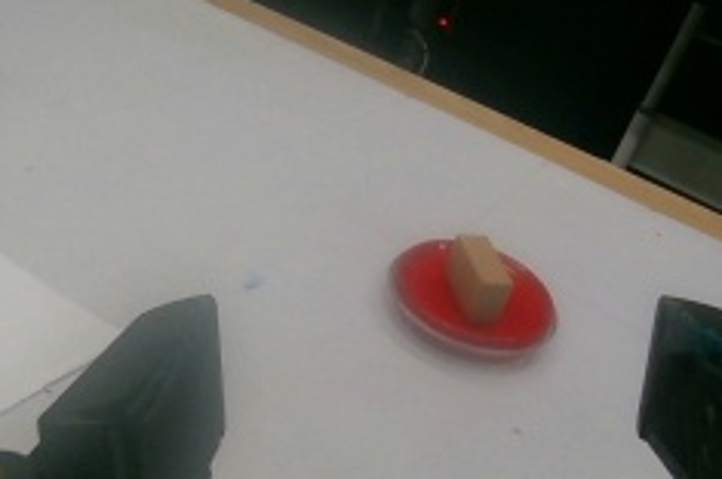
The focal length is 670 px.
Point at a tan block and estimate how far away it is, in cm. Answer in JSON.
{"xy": [474, 277], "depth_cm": 28.2}
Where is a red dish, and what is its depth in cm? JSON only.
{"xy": [428, 305], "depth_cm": 29.0}
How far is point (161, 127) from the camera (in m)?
0.39
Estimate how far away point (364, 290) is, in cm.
31.4
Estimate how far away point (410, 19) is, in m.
1.83
